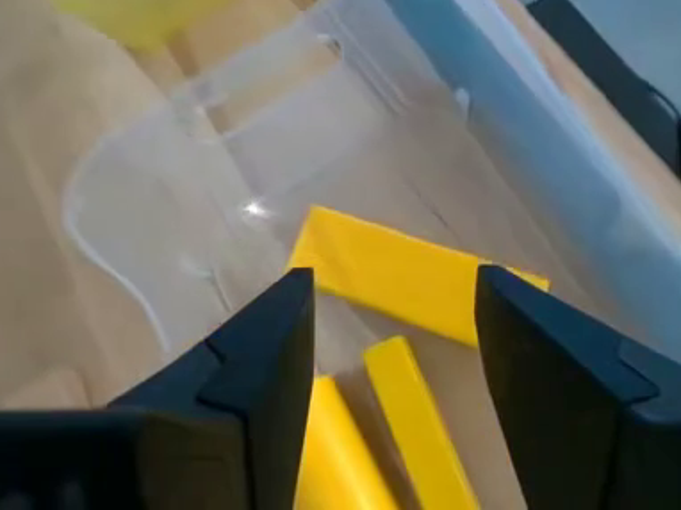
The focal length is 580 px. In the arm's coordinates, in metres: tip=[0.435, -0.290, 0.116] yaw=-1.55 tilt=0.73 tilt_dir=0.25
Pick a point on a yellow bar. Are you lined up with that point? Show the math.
Yellow bar: at (341, 480)
Going straight down, the gripper lands at: (432, 342)
Error right in the image ≈ -0.028 m
Error up in the image ≈ -0.044 m
Image right, in the arm's axes = (cos(yaw), sin(yaw)) = (cos(-1.55), sin(-1.55)) = (0.021, -1.000)
Image up, in the arm's axes = (-sin(yaw), cos(yaw)) = (1.000, 0.021)
Move = error right × image right + error up × image up = -0.028 × (0.021, -1.000) + (-0.044) × (1.000, 0.021) = (-0.045, 0.027) m
New position = tip + move = (0.435, -0.290) + (-0.045, 0.027) = (0.390, -0.263) m
Length of the move = √((-0.045)² + 0.027²) = 0.052 m
Lined up (within 0.02 m)? 0.052 ≥ 0.02, so no
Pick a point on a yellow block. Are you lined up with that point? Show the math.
Yellow block: at (409, 277)
Going straight down, the gripper lands at: (432, 342)
Error right in the image ≈ -0.006 m
Error up in the image ≈ 0.020 m
Image right, in the arm's axes = (cos(yaw), sin(yaw)) = (cos(-1.55), sin(-1.55)) = (0.021, -1.000)
Image up, in the arm's axes = (-sin(yaw), cos(yaw)) = (1.000, 0.021)
Move = error right × image right + error up × image up = -0.006 × (0.021, -1.000) + 0.020 × (1.000, 0.021) = (0.020, 0.006) m
New position = tip + move = (0.435, -0.290) + (0.020, 0.006) = (0.455, -0.284) m
Length of the move = √(0.020² + 0.006²) = 0.021 m
Lined up (within 0.02 m)? 0.021 ≥ 0.02, so no
